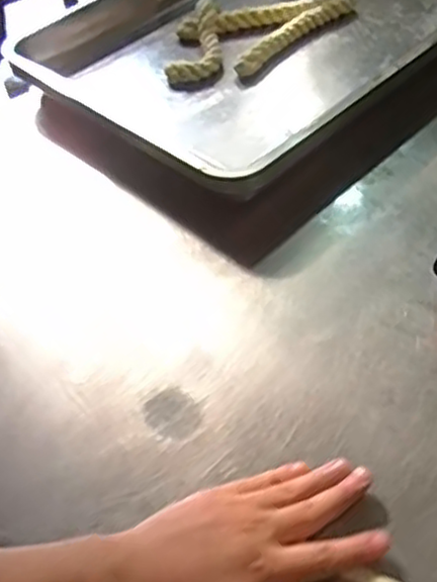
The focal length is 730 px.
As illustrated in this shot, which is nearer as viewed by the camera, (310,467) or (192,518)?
(192,518)

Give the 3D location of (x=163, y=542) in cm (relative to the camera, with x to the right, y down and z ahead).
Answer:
(-3.4, 16.0, 47.4)

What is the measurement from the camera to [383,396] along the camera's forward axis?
1.930ft

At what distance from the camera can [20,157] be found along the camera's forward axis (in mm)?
892

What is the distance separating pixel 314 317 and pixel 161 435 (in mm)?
174

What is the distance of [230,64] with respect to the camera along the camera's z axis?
92.3 cm

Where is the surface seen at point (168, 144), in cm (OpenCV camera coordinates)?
(-5.6, -16.9, 84.9)

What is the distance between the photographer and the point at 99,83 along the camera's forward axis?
0.931 m

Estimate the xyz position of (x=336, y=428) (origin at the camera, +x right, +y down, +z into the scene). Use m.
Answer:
(0.094, 0.109, 0.573)

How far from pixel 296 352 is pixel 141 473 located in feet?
0.536

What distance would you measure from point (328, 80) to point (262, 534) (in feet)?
1.958

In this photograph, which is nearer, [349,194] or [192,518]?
[192,518]

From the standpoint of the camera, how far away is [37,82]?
86.8 centimetres

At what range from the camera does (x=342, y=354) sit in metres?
0.622

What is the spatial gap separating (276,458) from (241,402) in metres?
0.055

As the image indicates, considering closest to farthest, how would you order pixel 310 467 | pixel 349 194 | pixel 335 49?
pixel 310 467 → pixel 349 194 → pixel 335 49

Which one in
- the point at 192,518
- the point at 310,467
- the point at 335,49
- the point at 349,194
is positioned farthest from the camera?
the point at 335,49

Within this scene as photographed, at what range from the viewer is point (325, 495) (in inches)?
20.50

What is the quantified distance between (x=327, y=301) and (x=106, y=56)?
0.531m

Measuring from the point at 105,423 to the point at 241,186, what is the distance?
0.857ft

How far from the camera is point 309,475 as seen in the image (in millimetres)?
532

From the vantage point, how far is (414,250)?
2.279 ft
